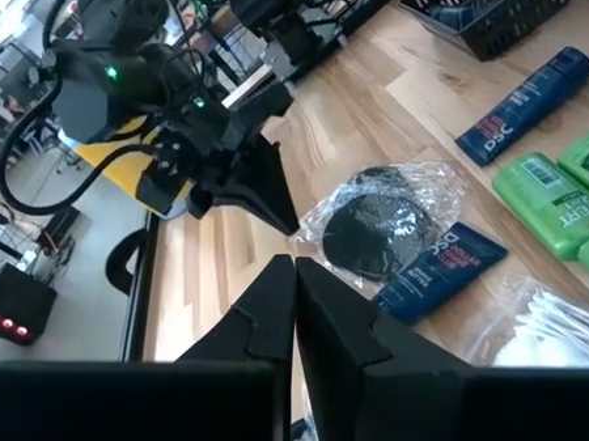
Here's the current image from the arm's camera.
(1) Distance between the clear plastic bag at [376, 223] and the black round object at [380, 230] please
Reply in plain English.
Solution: A straight line from the clear plastic bag at [376, 223] to the black round object at [380, 230] would be 9 mm long.
